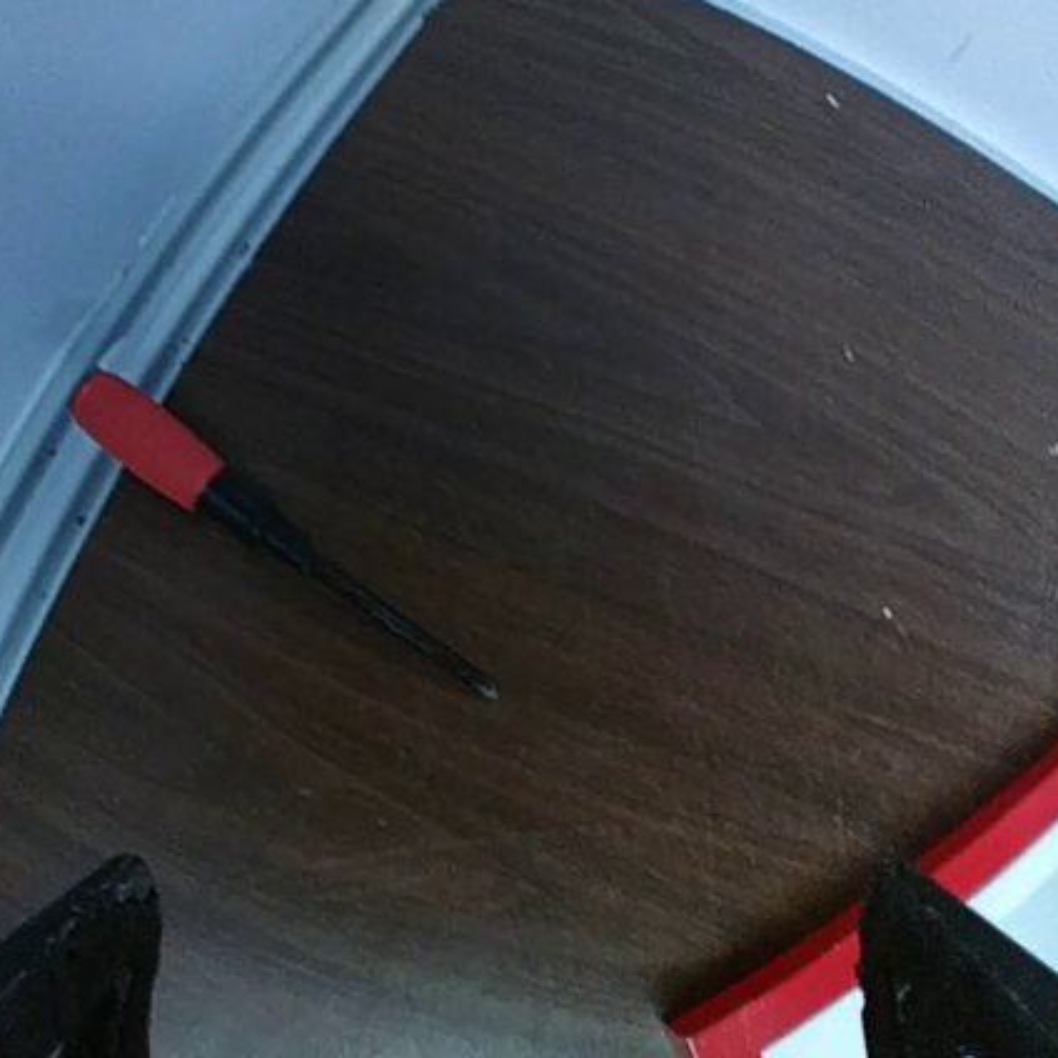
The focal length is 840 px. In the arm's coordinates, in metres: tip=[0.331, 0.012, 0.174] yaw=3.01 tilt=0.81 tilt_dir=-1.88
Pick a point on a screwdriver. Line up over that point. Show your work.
Screwdriver: pixel (123, 420)
Going straight down, the gripper lands at: (413, 840)
Offset right in the picture ≈ -0.100 m
Offset up in the picture ≈ 0.123 m
Picture right, in the arm's axes = (cos(yaw), sin(yaw)) = (cos(3.01), sin(3.01)) = (-0.991, 0.131)
Picture up, in the arm's axes = (-sin(yaw), cos(yaw)) = (-0.131, -0.991)
Move = offset right × picture right + offset up × picture up = -0.100 × (-0.991, 0.131) + 0.123 × (-0.131, -0.991) = (0.083, -0.135) m
New position = tip + move = (0.331, 0.012) + (0.083, -0.135) = (0.414, -0.123) m
Distance to move = √(0.083² + (-0.135)²) = 0.158 m
Lined up to begin with (within 0.02 m)? 0.158 ≥ 0.02, so no
